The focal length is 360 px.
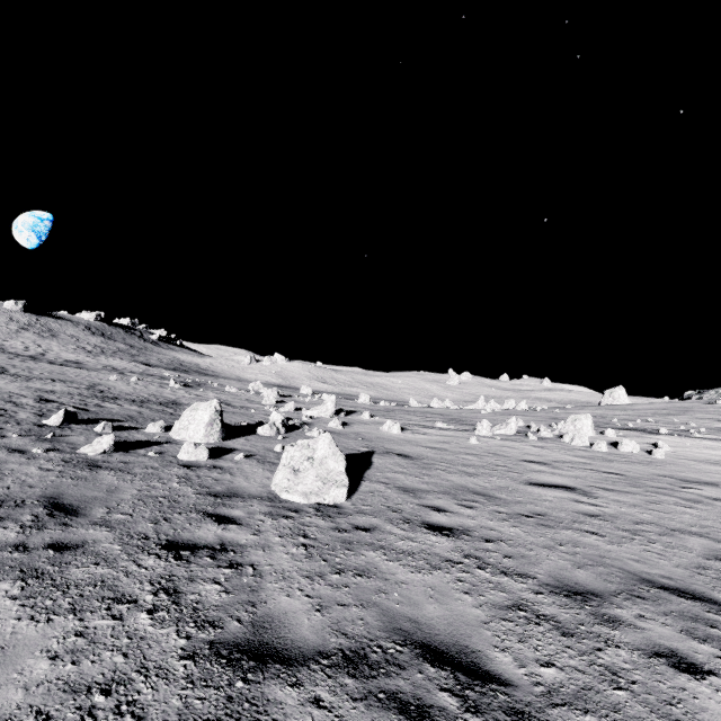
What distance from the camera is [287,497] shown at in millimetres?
7043

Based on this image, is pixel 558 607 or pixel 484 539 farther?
pixel 484 539

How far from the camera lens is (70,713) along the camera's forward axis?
2443mm

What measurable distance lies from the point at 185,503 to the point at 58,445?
5.07m

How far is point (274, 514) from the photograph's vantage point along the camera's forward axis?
6.26 metres

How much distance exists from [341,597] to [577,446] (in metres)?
16.0

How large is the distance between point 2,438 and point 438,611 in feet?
35.2

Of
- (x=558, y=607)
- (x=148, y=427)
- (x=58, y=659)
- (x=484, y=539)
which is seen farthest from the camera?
(x=148, y=427)

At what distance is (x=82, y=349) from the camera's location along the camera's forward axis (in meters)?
53.6

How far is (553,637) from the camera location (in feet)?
12.6

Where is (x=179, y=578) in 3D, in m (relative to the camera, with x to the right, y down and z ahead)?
(-2.06, 2.48, 4.11)

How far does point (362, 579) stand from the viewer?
453 cm

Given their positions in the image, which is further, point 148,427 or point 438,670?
point 148,427

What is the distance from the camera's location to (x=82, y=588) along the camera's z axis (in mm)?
3732

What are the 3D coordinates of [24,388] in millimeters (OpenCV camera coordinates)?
(-16426, 1348, 17609)

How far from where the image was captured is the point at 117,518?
5.40 metres

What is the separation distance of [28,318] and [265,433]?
77.7 metres

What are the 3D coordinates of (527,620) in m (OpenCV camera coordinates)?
(1.89, 2.93, 4.07)

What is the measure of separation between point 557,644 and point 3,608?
5.36 metres

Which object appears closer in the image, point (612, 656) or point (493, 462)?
point (612, 656)

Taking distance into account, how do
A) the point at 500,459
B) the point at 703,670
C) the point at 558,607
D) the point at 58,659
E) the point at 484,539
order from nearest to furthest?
the point at 58,659 → the point at 703,670 → the point at 558,607 → the point at 484,539 → the point at 500,459

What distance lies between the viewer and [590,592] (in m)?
4.82

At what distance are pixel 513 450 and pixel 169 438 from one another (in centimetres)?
1298
